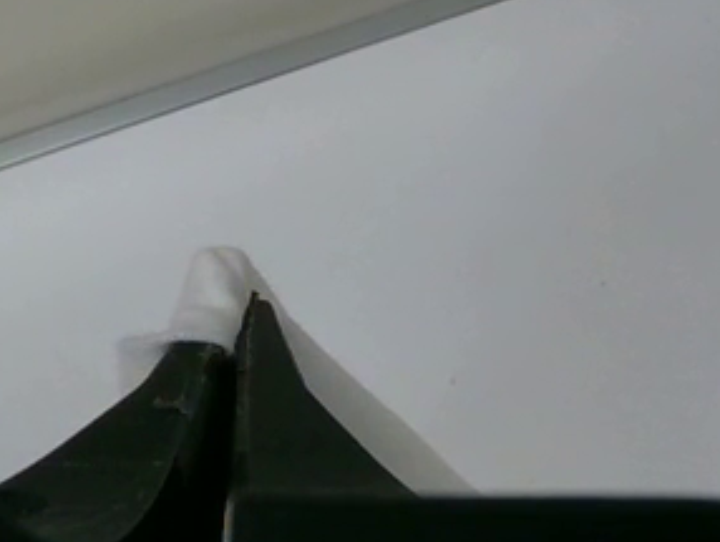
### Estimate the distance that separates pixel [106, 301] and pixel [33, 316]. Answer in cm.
about 4.5 cm

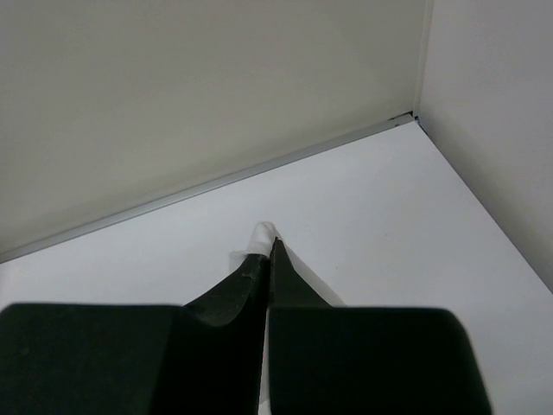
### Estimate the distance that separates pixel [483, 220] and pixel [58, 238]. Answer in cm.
about 77.1 cm

